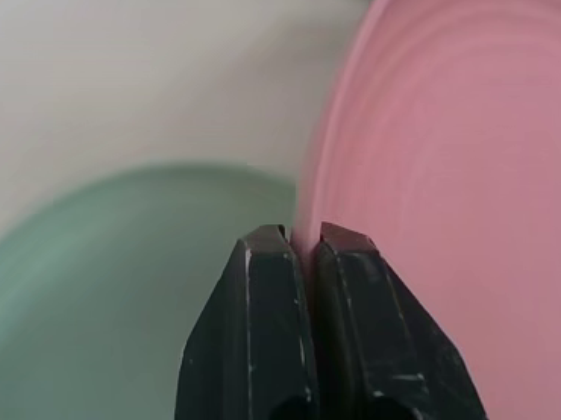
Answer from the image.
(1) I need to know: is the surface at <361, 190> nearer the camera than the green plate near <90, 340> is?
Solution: yes
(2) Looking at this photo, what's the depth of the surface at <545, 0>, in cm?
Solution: 16.1
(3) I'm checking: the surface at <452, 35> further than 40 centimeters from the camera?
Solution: no
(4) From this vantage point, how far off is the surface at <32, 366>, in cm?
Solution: 20.5
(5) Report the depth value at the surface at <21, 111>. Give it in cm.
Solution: 25.9
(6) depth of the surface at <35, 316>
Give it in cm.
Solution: 21.3
